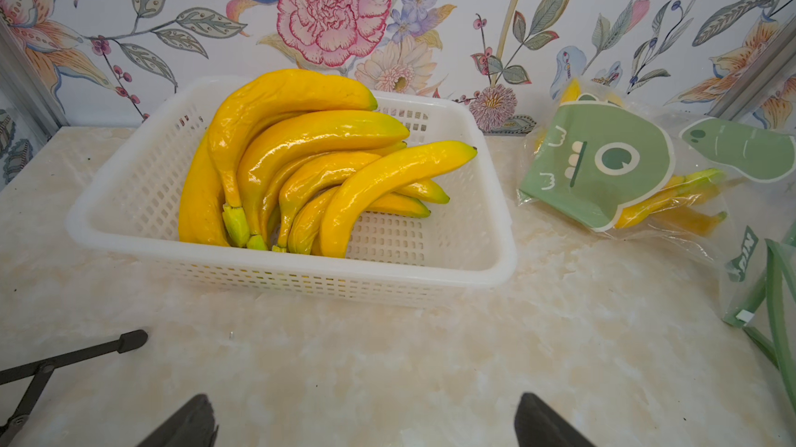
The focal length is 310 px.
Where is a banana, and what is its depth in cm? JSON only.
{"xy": [411, 165], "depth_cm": 29.9}
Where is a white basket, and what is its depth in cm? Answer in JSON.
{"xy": [469, 257], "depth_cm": 28.4}
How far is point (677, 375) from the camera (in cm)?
29.9
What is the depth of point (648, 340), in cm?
32.0
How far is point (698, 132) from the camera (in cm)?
38.0
